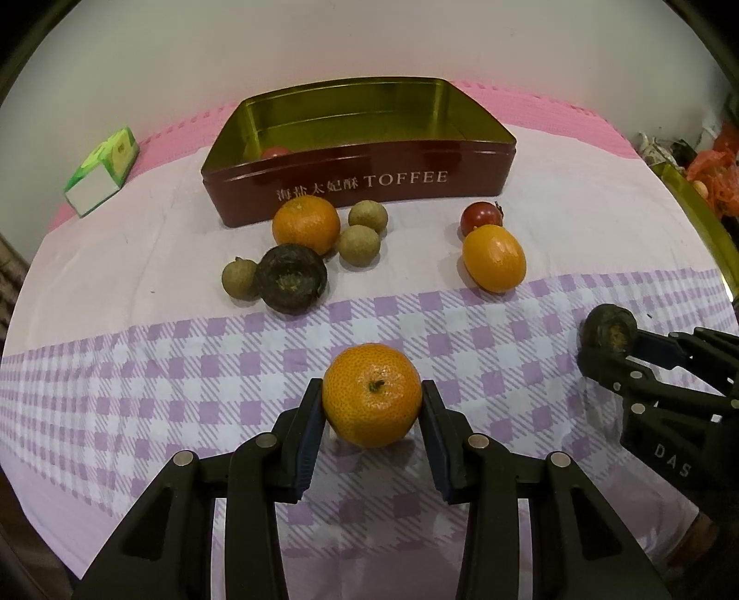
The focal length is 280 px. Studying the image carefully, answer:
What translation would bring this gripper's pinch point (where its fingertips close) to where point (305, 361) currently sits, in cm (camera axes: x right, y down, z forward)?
(-3.4, -0.9, 1.6)

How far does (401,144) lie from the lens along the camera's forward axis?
15.9cm

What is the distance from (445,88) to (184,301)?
1.109 feet

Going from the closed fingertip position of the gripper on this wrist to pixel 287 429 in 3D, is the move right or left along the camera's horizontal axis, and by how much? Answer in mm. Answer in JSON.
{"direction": "left", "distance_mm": 27}

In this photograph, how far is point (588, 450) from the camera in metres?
0.115

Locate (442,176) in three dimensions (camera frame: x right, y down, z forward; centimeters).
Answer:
(5.2, -9.9, 18.6)

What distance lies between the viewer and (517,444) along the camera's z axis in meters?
0.123

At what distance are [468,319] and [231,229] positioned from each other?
0.180 meters

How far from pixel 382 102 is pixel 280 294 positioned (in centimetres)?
27.7

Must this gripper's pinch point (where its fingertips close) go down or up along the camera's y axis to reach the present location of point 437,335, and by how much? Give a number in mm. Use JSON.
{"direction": "up", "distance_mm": 22}

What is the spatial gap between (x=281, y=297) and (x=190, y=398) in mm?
82

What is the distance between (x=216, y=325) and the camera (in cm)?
15.6

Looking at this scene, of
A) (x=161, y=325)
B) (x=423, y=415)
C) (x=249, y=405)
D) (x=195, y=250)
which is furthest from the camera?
(x=195, y=250)

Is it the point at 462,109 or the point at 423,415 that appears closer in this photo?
the point at 423,415

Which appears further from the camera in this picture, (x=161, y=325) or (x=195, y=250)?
(x=195, y=250)

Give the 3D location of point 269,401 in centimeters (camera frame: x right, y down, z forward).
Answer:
(-5.3, 4.6, 13.6)

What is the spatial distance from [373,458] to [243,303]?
117 millimetres

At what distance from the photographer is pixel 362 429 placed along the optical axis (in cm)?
9.8

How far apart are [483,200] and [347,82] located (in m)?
0.208

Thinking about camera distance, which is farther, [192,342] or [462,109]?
[462,109]

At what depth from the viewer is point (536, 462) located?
0.069 m

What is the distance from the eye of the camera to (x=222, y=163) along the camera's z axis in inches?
7.53

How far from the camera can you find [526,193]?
0.211 m

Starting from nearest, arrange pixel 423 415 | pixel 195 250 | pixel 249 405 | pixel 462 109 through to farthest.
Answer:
pixel 423 415, pixel 249 405, pixel 195 250, pixel 462 109

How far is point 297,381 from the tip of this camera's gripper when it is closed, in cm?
3.9

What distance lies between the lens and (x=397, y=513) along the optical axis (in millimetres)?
111

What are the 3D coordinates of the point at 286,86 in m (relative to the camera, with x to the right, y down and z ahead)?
(-0.137, -0.365, 0.338)
